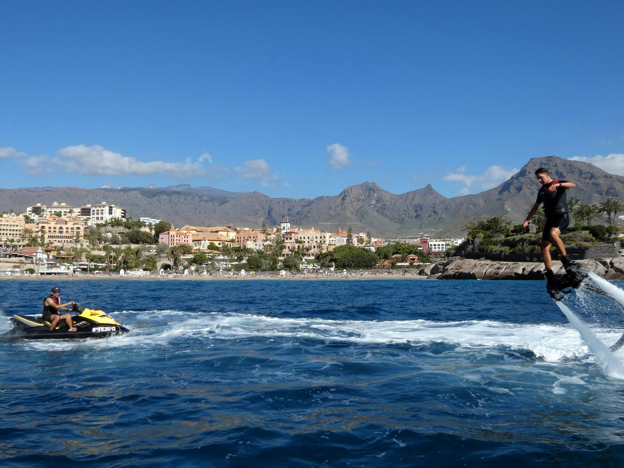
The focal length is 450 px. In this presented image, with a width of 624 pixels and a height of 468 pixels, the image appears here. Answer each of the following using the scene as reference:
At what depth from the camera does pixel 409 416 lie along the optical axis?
831 centimetres

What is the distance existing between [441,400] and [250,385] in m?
4.31

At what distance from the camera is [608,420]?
8.02 m

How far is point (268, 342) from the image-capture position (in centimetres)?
1585

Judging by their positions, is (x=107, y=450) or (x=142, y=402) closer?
(x=107, y=450)

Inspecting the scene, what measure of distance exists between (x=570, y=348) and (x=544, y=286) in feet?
181

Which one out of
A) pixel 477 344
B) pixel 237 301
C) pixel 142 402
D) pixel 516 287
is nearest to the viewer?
pixel 142 402

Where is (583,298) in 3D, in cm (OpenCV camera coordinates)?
(721, 171, 1188)

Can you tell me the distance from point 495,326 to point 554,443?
42.7ft

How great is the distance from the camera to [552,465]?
640 cm

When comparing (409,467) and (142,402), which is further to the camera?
(142,402)

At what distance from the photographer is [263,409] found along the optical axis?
29.1ft

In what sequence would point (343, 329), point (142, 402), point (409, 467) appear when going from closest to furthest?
point (409, 467) → point (142, 402) → point (343, 329)

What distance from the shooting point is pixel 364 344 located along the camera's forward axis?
15.4m

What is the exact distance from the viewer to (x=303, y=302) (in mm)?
36312

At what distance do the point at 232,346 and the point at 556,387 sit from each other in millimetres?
9625

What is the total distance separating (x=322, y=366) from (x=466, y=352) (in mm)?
4669

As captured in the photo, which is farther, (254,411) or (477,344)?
(477,344)

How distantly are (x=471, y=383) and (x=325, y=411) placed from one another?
3812mm

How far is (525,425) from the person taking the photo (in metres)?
7.86

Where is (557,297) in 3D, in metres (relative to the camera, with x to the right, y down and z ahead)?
(5.40, 1.40, 9.84)

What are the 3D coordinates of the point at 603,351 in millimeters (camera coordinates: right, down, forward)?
(7376, 2985, 11336)

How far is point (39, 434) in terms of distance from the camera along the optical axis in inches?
303
